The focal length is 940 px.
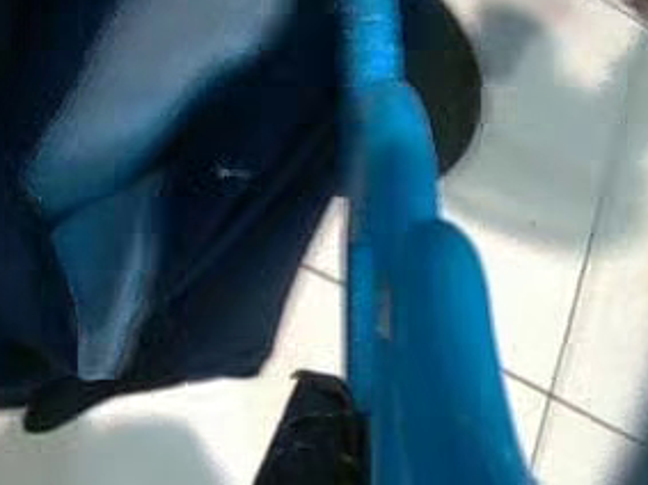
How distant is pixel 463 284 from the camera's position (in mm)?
76

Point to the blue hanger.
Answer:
(388, 309)

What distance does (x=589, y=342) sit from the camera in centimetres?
94.2

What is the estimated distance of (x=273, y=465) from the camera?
8.6 centimetres

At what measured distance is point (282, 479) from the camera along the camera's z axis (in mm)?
80

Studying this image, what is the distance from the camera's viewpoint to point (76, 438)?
0.709 metres

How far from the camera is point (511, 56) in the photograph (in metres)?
1.032

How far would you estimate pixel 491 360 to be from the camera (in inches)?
2.91
